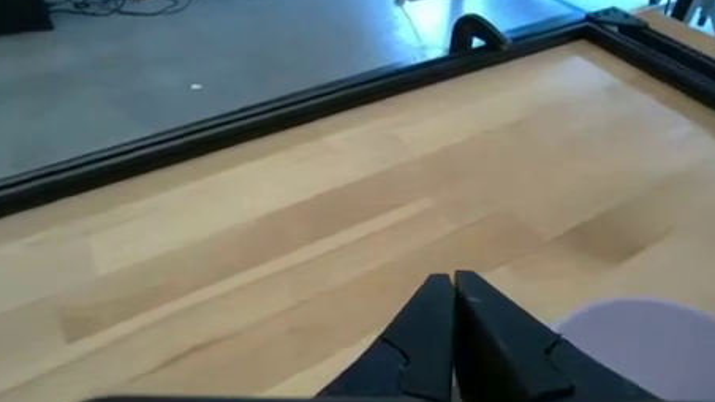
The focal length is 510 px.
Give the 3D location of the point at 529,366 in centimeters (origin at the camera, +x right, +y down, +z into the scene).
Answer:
(2.2, 2.1, 6.4)

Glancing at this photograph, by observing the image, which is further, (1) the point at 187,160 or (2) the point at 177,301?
(1) the point at 187,160

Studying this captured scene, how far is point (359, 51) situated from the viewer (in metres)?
2.324

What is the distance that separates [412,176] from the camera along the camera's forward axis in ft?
1.438

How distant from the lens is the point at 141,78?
2109 millimetres

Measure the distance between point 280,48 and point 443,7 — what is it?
36.98 inches

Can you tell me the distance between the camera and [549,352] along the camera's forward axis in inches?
2.66

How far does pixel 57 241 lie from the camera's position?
38.5cm

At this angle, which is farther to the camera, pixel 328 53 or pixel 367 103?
pixel 328 53

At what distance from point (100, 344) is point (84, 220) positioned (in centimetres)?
11.9

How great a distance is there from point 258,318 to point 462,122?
0.280 m

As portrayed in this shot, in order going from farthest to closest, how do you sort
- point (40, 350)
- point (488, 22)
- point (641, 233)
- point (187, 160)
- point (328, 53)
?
point (328, 53), point (488, 22), point (187, 160), point (641, 233), point (40, 350)

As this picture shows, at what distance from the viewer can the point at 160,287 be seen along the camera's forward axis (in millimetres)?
352

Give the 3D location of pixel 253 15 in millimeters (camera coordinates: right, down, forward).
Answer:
(-506, -917, 2570)

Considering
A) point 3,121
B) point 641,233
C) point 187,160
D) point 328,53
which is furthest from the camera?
point 328,53

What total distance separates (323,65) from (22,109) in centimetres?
113.9

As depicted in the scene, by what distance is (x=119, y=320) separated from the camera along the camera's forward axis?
333mm

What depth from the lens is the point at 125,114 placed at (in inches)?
75.65

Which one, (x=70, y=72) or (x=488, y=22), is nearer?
(x=488, y=22)

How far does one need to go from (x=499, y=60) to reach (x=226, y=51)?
1925 millimetres

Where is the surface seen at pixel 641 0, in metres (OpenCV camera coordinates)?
(1.604, -1.131, 2.784)

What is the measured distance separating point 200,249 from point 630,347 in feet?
0.937

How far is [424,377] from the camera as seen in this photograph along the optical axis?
6.2cm
